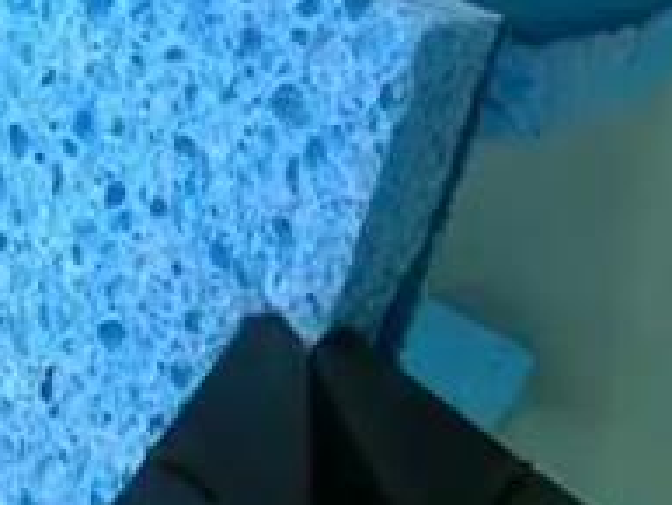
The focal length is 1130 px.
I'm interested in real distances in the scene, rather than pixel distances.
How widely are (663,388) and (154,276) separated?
14.6 centimetres

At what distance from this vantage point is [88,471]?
120mm

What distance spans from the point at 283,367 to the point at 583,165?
0.146 m

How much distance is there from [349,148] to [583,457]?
6.14 inches

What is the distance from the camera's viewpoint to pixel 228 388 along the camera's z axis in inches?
3.51

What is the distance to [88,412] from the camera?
11.9 cm

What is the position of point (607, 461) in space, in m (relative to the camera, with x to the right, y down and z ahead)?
(0.054, 0.042, 0.239)

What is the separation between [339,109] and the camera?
0.337 feet

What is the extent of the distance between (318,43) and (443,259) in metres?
0.146

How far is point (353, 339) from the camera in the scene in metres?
0.103

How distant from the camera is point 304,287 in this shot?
106mm

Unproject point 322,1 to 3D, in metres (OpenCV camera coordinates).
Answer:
(-0.002, -0.023, 0.102)

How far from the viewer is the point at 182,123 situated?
0.110 m

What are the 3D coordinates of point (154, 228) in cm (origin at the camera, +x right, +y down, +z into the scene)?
(-1.8, -0.3, 11.3)

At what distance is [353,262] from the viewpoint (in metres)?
0.104

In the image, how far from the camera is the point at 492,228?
0.786 feet
